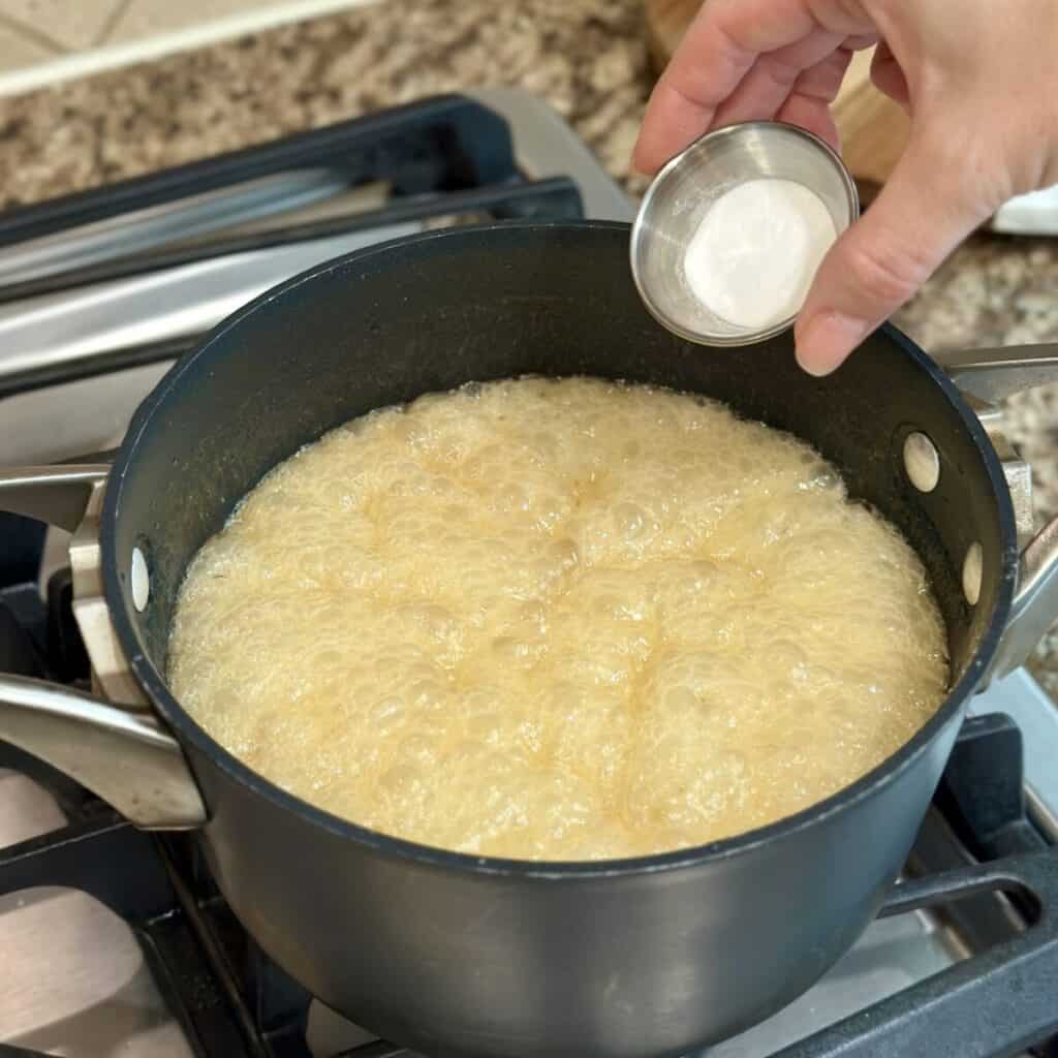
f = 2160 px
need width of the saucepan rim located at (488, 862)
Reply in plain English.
Close to 19.4cm.

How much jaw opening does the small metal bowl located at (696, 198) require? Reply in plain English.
roughly 6.5cm

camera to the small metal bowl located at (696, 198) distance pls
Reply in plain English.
Around 60.0cm.

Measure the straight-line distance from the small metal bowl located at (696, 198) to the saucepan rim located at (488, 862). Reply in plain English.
Roughly 22.4cm.

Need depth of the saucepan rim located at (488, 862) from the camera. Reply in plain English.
45.6cm or so.

